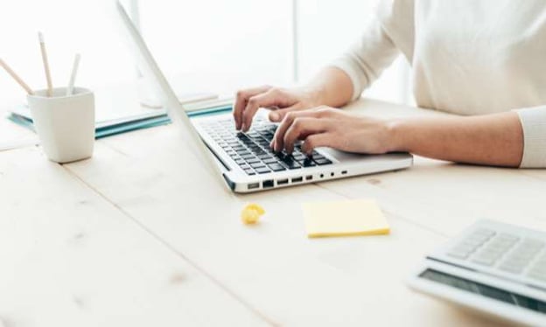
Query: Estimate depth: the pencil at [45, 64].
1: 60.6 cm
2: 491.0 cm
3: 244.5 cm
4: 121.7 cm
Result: 4
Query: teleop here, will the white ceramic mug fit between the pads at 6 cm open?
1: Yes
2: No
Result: 2
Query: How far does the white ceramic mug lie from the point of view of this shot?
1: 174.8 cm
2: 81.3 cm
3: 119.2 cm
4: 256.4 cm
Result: 3
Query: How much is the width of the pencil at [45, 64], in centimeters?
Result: 0.6 cm
